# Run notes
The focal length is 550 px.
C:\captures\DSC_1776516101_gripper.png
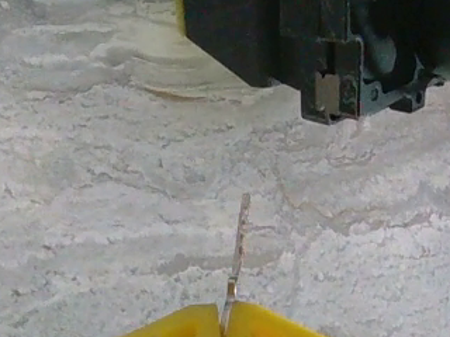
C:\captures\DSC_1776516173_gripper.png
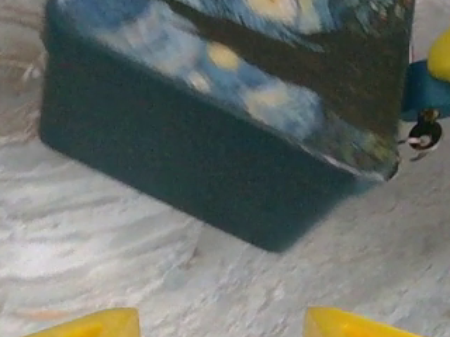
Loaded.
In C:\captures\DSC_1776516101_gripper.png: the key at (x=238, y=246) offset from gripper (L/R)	0.008 m right
